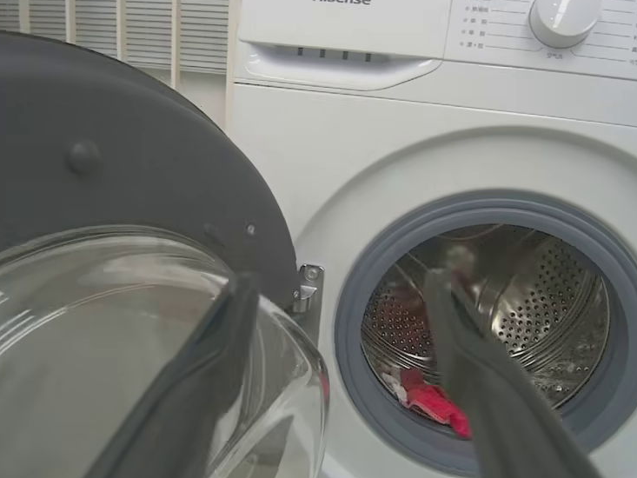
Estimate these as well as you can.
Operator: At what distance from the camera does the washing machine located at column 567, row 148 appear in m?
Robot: 0.387 m
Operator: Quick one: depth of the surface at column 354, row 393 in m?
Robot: 0.498 m
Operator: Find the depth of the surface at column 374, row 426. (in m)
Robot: 0.501 m
